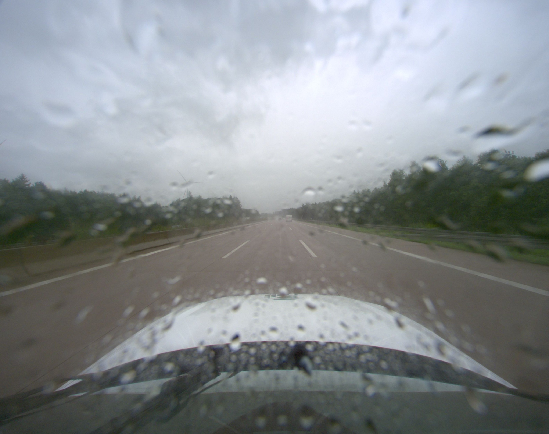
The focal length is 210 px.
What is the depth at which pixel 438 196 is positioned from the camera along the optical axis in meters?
36.3

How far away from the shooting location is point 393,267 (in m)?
6.15

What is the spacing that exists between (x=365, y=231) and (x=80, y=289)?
66.8 feet

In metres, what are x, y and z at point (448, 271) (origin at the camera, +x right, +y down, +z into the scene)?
(4.66, 1.52, 5.62)

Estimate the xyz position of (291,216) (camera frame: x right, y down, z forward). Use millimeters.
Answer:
(5073, 355, 78201)

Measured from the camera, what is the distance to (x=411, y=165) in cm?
5089

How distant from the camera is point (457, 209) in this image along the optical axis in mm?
30784

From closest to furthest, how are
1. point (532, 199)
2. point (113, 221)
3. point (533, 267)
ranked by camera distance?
point (533, 267)
point (113, 221)
point (532, 199)

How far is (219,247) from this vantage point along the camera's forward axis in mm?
10777

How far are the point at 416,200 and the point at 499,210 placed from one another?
14.7 metres

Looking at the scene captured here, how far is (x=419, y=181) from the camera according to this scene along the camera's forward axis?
3837 centimetres

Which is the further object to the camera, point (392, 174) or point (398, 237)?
point (392, 174)

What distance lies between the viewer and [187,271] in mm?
5953

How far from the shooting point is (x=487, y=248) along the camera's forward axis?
8623 millimetres

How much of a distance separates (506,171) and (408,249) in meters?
35.4

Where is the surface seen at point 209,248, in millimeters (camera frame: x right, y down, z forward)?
(-3406, 1612, 10130)

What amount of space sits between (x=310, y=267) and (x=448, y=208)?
3506 centimetres

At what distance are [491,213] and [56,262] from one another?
3910 cm

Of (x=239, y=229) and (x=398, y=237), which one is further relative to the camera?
(x=239, y=229)

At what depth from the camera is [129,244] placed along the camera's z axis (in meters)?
9.57

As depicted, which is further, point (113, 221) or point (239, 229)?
point (239, 229)

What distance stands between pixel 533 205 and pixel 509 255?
2165 centimetres

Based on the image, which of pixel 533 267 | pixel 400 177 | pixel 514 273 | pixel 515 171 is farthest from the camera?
pixel 400 177
